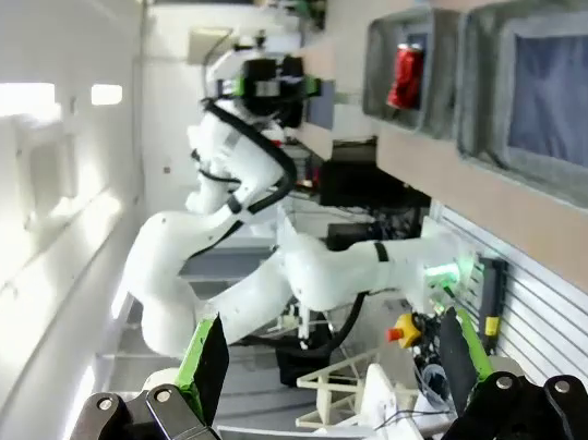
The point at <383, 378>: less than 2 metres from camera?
Yes
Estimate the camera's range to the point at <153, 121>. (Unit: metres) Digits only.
5.621
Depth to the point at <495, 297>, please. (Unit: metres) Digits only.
0.716
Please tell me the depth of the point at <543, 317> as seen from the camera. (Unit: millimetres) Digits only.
602
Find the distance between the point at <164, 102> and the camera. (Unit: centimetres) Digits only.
561.8
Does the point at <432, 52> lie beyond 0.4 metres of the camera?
Yes
